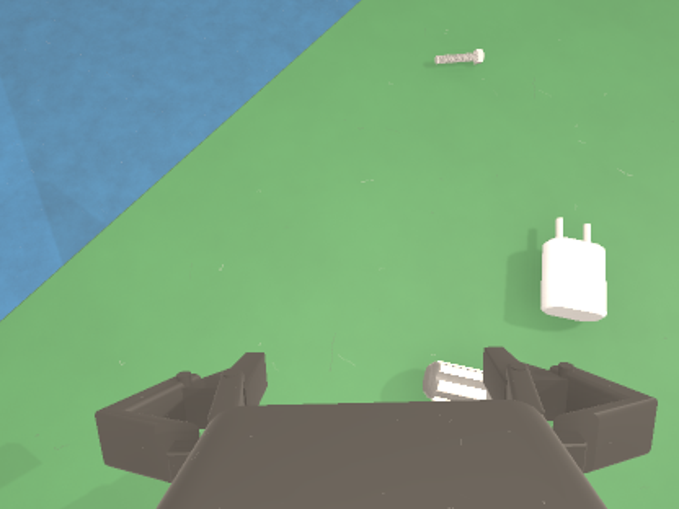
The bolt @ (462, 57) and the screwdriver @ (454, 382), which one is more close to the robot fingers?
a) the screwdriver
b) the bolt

a

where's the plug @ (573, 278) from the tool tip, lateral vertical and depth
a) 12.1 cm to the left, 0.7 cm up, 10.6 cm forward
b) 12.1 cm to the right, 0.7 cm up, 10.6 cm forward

b

